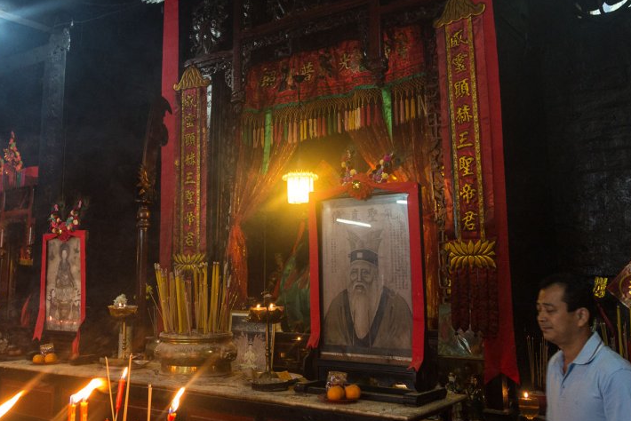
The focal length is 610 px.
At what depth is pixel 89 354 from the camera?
5.08 m

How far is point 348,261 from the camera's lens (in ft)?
12.8

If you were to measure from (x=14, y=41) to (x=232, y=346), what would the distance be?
6.42m

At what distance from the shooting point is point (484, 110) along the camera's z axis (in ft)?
15.2

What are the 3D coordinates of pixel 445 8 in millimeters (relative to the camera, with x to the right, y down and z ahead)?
(1016, -1595, 4848)

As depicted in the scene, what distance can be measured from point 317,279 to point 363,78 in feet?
7.29

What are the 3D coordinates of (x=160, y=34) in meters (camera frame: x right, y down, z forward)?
(-1.82, -2.07, 6.90)

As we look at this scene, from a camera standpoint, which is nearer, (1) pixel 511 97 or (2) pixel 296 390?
(2) pixel 296 390

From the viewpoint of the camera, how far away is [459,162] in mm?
4686

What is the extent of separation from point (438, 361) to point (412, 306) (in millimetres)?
1207

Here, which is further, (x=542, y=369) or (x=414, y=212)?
(x=542, y=369)

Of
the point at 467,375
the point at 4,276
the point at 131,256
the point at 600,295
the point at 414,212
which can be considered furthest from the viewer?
the point at 4,276

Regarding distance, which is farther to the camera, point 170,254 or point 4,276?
point 4,276

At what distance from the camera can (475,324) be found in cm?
446

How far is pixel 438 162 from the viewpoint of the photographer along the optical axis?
4.93 metres

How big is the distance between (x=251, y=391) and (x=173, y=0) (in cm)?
456

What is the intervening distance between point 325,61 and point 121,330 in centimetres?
301

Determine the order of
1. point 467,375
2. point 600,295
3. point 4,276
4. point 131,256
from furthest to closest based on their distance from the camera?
point 4,276 → point 131,256 → point 600,295 → point 467,375

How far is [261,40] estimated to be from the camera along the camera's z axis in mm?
6017

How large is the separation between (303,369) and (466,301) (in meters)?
1.24

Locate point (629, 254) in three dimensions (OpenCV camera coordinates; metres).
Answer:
(2.56, 0.34, 5.42)

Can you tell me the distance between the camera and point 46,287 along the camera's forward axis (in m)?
5.96

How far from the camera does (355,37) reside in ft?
18.3
